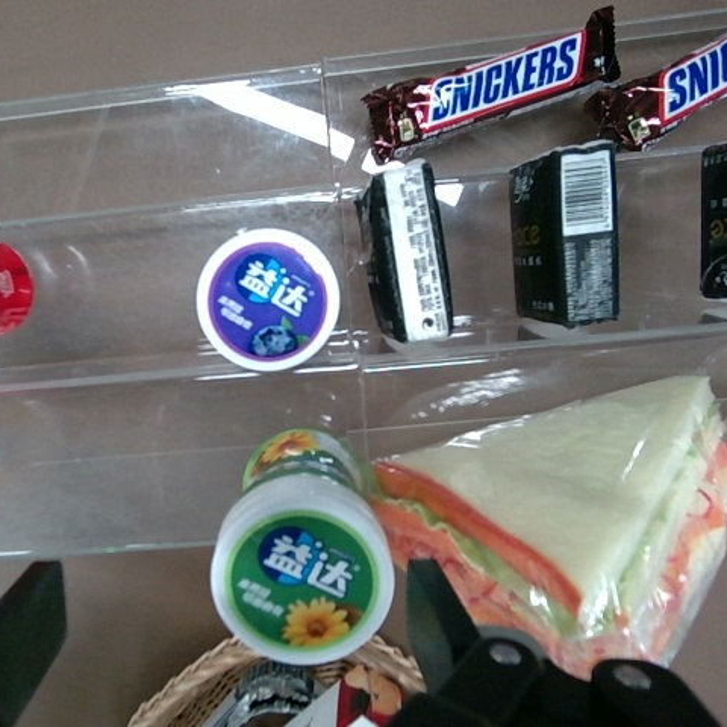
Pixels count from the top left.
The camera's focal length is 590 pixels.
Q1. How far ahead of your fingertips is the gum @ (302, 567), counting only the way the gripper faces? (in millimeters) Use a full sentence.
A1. Along the gripper's pointing direction, the gum @ (302, 567) lies ahead of the fingertips by 16 mm.

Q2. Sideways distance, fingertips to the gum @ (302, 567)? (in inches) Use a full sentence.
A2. The side-to-side move that centers the gripper on the gum @ (302, 567) is 0.7 in to the right.

